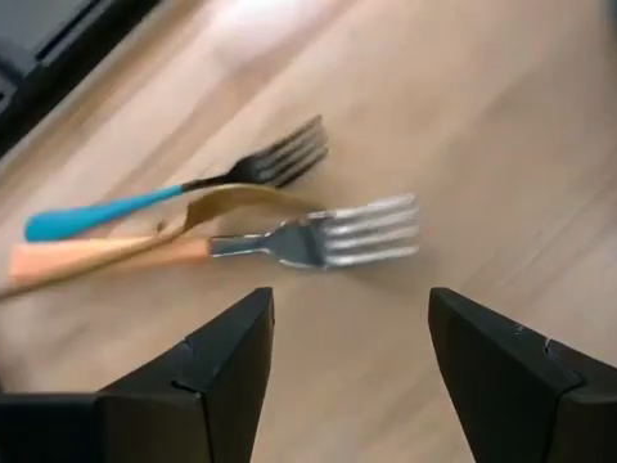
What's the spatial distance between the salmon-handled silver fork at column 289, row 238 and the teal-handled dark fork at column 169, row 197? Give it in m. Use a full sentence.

The Euclidean distance from the salmon-handled silver fork at column 289, row 238 to the teal-handled dark fork at column 169, row 197 measures 0.069 metres.

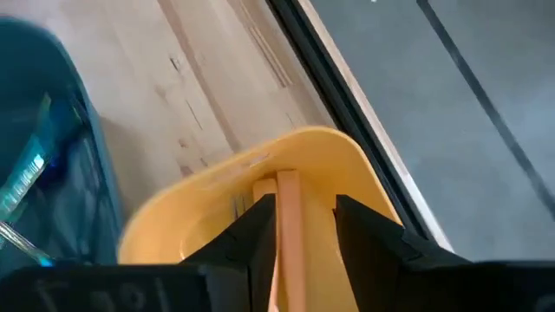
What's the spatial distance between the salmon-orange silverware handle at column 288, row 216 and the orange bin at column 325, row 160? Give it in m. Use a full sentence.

The Euclidean distance from the salmon-orange silverware handle at column 288, row 216 to the orange bin at column 325, row 160 measures 0.051 metres.

